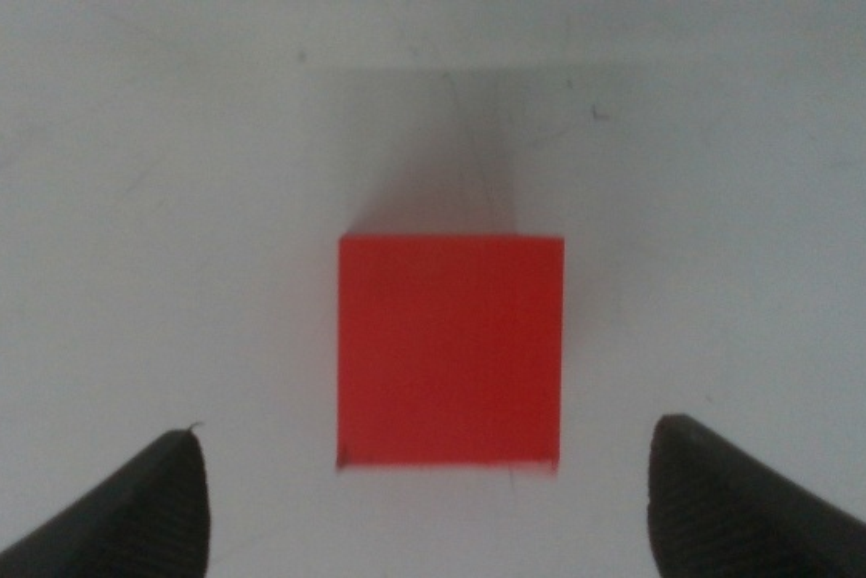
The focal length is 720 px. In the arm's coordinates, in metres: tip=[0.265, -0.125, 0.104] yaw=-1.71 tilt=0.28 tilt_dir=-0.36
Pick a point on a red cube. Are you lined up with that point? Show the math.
Red cube: at (449, 354)
Going straight down, the gripper lands at: (421, 411)
Error right in the picture ≈ 0.006 m
Error up in the picture ≈ 0.012 m
Picture right, in the arm's axes = (cos(yaw), sin(yaw)) = (cos(-1.71), sin(-1.71)) = (-0.139, -0.990)
Picture up, in the arm's axes = (-sin(yaw), cos(yaw)) = (0.990, -0.139)
Move = error right × picture right + error up × picture up = 0.006 × (-0.139, -0.990) + 0.012 × (0.990, -0.139) = (0.011, -0.008) m
Goal = tip + move = (0.265, -0.125) + (0.011, -0.008) = (0.276, -0.133) m
Distance to move = √(0.011² + (-0.008)²) = 0.014 m
Lined up (within 0.02 m)? 0.014 < 0.02, so yes
